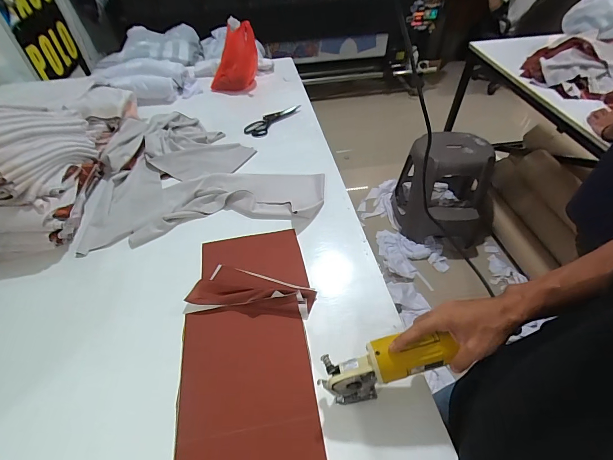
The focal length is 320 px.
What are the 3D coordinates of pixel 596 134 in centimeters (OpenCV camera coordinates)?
(93.1, -30.7, 103.8)

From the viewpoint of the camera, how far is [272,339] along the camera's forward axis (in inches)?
22.99

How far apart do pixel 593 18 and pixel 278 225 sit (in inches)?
67.18

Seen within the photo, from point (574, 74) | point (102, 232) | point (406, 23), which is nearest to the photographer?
point (102, 232)

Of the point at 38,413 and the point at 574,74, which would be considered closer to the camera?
the point at 38,413

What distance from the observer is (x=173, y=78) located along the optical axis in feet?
3.96

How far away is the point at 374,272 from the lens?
2.226 ft

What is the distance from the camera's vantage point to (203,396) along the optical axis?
524 millimetres

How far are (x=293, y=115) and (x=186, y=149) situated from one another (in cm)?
36.9

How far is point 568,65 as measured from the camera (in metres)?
1.22

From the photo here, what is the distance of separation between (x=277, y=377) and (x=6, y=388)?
45.1 cm

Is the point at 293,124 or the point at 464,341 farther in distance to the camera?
the point at 293,124

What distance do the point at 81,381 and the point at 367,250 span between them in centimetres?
59.0

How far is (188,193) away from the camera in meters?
0.85

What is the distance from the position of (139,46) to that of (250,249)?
1330 mm

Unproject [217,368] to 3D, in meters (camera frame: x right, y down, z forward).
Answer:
(-0.153, 0.238, 0.554)

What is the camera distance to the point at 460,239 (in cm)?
176.7

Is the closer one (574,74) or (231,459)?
(231,459)

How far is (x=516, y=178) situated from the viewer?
1.67 metres

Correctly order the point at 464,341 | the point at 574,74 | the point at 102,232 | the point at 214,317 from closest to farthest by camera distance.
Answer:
1. the point at 464,341
2. the point at 214,317
3. the point at 102,232
4. the point at 574,74

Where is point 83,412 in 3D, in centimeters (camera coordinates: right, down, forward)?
(-37.0, 30.2, 53.7)

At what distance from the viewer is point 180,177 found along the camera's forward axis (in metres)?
0.91

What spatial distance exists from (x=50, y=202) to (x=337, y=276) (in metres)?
0.63
